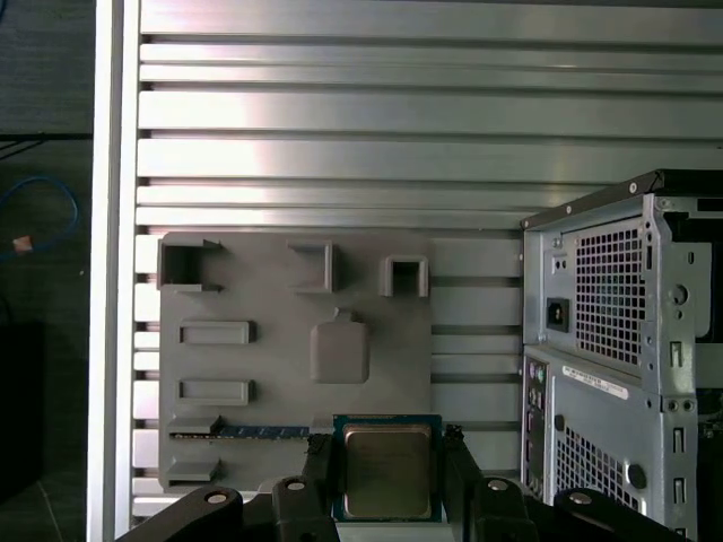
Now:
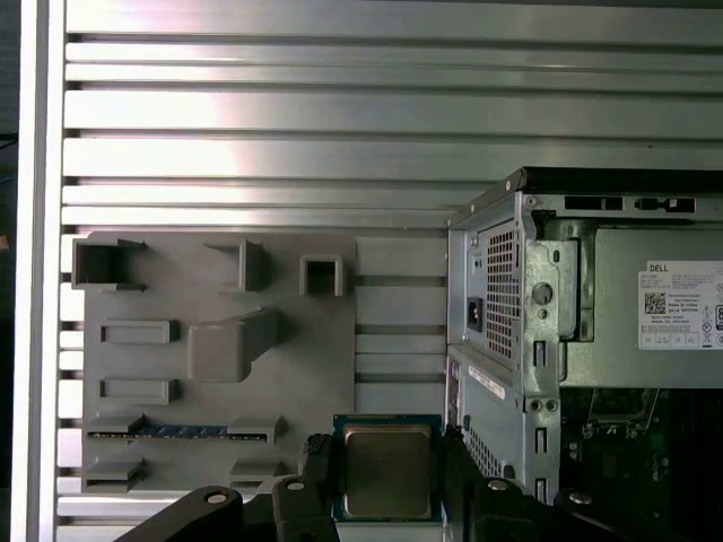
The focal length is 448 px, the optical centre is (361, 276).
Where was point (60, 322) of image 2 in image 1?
[134, 322]
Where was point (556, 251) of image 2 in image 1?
[690, 252]
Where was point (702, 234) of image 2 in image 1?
out of view
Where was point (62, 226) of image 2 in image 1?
[136, 226]
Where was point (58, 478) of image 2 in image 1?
[133, 478]
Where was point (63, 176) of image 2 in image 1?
[138, 177]
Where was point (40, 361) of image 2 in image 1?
[114, 362]
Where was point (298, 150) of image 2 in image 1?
[373, 151]
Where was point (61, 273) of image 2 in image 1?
[136, 274]
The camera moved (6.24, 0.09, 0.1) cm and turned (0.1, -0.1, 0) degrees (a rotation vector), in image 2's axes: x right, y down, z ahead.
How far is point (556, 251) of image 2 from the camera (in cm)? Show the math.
In image 1: (690, 252)
Lens distortion: small
Without the rotation = (690, 252) rotated by (-0.1, 0.1, 0) degrees = (691, 253)
Parallax in x = 691 - 556 = 135 px
Pixels from centre = 691 - 361 = 330 px
Depth = (focal length * move right - pixels from centre * move ahead) / parallax = (448 * 6.24 - 330 * 0.1) / 135 = (2795.52 - 33) / 135 = 2762.52 / 135 = 20.5 cm
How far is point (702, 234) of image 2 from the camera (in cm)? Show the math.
In image 1: out of view, so can't triangulate
Depth by eye: about 21.2 cm
